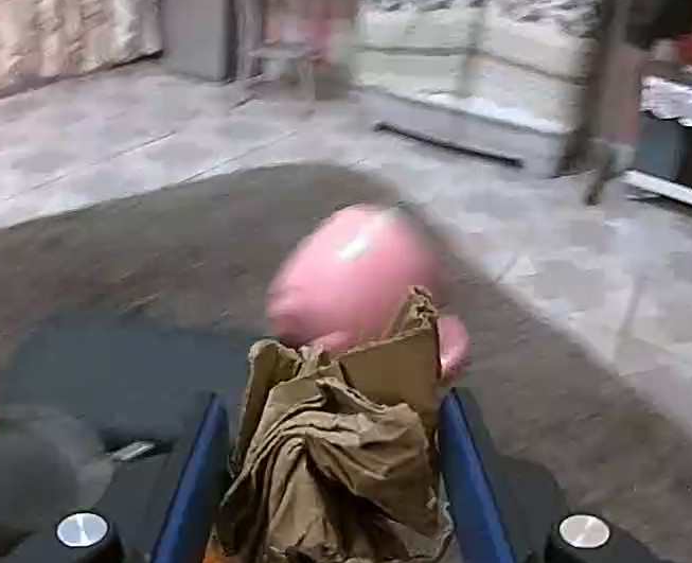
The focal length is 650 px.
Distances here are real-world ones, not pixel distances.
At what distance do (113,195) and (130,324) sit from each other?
1448mm

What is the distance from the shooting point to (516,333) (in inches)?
14.95

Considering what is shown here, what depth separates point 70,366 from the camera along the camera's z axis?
0.311 metres

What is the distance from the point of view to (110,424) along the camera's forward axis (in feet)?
0.937

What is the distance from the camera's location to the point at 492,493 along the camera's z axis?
3.38 inches

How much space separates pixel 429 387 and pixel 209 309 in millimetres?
278

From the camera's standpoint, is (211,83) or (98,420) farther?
(211,83)

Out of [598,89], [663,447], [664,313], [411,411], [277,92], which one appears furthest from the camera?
[277,92]

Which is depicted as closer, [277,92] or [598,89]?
[598,89]

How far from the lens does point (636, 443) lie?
1.030 ft

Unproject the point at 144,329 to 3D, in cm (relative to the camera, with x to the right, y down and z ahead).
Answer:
(-10.7, 2.6, 33.9)

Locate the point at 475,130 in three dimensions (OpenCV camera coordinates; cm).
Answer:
(41.8, -48.1, 204.4)

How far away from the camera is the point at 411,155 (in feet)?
6.856

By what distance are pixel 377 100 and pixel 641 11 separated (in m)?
0.948

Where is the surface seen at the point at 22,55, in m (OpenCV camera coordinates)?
(-1.331, -0.918, 2.349)

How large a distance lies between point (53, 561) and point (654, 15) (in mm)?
1860

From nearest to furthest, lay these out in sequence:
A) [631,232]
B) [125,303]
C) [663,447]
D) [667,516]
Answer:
[667,516] < [663,447] < [125,303] < [631,232]

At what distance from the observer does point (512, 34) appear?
1.845 m

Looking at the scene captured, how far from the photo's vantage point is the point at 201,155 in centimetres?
196.3

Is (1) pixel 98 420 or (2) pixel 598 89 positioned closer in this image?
(1) pixel 98 420

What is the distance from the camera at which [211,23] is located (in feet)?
8.488

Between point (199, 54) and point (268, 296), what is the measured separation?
2.574 metres

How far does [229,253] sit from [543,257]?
127.8 cm
